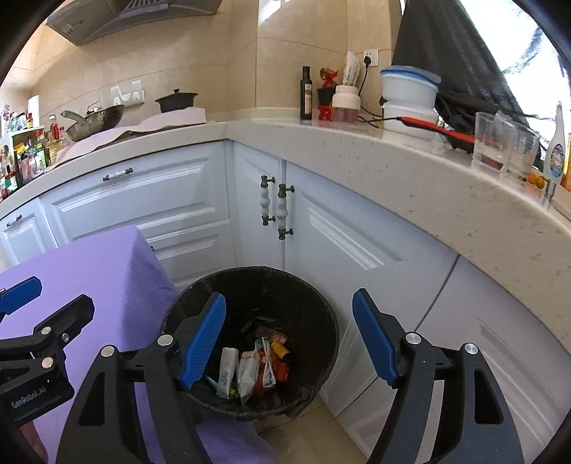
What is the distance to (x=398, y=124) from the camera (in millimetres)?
467

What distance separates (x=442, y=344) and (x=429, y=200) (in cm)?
16.1

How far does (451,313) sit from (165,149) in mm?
793

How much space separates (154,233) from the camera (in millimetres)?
722

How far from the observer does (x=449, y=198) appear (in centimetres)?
12.3

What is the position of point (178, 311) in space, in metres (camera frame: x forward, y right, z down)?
(0.319, -0.182, 0.118)

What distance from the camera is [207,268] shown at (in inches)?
35.98

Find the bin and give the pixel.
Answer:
(321, 361)

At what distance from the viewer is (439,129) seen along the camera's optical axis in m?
0.379

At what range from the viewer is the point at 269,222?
54.3 centimetres

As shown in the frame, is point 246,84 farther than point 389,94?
Yes

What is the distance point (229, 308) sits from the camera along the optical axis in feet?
1.337

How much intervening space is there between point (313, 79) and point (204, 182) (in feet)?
2.031

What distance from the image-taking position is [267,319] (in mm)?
443

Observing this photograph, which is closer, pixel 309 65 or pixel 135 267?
pixel 135 267

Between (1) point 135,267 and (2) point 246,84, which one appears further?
(2) point 246,84

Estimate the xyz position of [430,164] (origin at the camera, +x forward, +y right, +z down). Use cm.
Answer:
(13.0, 10.5, -5.6)

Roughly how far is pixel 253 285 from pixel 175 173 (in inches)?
20.29
